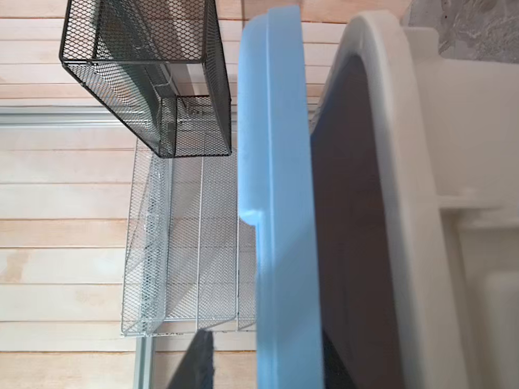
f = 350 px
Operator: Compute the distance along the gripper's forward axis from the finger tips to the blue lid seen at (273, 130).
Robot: 15 millimeters along the approach axis.
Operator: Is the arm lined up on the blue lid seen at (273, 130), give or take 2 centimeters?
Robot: no
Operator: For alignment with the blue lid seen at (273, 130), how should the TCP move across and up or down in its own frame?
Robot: Move 5 millimeters right and 53 millimeters up.
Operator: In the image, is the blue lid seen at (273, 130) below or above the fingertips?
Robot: In the image, the blue lid seen at (273, 130) is above the fingertips.
